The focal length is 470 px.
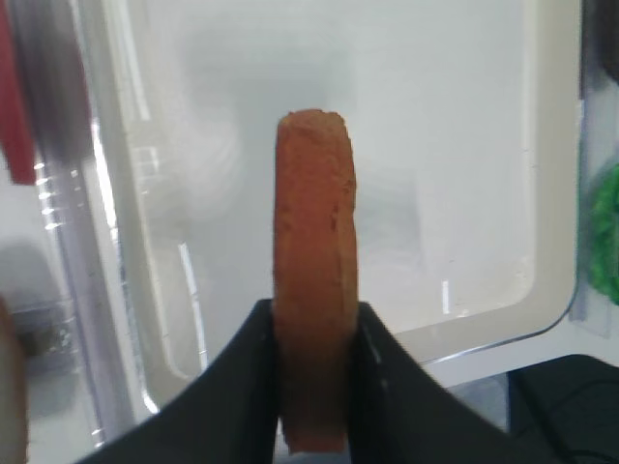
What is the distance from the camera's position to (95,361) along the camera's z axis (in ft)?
0.81

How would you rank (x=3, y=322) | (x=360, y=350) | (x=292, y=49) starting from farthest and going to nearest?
(x=292, y=49), (x=3, y=322), (x=360, y=350)

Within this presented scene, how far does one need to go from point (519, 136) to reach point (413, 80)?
0.08 m

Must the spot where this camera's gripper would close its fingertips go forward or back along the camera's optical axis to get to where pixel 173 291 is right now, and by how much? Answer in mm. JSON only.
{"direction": "forward", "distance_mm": 130}

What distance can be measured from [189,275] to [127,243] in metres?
0.04

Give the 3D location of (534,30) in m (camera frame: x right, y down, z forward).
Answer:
(0.127, -0.103, 0.272)

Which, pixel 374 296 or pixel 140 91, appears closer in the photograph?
pixel 140 91

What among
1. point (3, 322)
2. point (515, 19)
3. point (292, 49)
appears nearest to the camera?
point (3, 322)

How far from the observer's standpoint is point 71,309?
0.787 ft

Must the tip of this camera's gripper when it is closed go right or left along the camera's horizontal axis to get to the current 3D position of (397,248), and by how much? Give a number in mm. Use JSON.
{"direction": "right", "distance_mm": 50}

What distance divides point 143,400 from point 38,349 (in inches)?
2.36

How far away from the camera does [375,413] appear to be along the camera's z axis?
7.3 centimetres

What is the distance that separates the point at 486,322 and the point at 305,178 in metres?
0.24

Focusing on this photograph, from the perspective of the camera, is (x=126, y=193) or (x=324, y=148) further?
(x=126, y=193)

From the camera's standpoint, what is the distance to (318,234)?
0.293 feet

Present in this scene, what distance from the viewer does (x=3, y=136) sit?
158mm

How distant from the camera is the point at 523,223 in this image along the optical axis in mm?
294

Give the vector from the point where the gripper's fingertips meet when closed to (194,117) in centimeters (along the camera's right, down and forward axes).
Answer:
(-5.9, -7.5, 11.9)

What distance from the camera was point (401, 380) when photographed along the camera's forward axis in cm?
8.0

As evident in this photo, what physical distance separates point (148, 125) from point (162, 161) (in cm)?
1.9

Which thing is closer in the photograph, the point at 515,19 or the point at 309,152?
the point at 309,152

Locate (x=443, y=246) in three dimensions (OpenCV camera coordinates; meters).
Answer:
(0.080, 0.022, 0.285)

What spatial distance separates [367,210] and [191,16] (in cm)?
13.5

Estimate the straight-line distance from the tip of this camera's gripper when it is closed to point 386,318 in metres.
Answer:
0.17

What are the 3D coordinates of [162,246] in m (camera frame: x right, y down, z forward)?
(-0.077, 0.018, 0.246)

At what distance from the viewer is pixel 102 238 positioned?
238 mm

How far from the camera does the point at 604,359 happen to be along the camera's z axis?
328 mm
